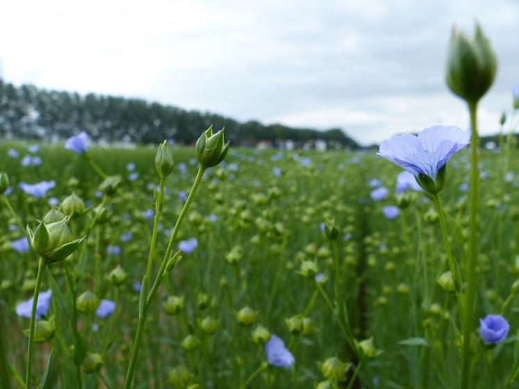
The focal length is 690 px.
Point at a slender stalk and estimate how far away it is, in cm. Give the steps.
Location: (33, 321)
Edges: (26, 388), (40, 258)
Apparent span = √((40 - 26)² + (388 - 258)²) = 131 px
Actual span ≈ 3.1 cm
Depth = focal length · actual span / apparent span = 690 · 3.1 / 131 = 16.3 cm
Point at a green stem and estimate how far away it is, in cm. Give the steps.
Location: (158, 280)
Edges: (124, 387), (199, 168)
Apparent span = √((199 - 124)² + (387 - 168)²) = 231 px
Actual span ≈ 5.7 cm
Depth = focal length · actual span / apparent span = 690 · 5.7 / 231 = 17.0 cm
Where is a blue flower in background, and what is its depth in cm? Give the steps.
Location: (425, 149)
Edges: (378, 154), (470, 139)
Apparent span = √((470 - 378)² + (154 - 139)²) = 93 px
Actual span ≈ 2.4 cm
Depth = focal length · actual span / apparent span = 690 · 2.4 / 93 = 17.8 cm
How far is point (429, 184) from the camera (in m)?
0.170
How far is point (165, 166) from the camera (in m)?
0.190
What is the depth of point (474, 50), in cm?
13.6
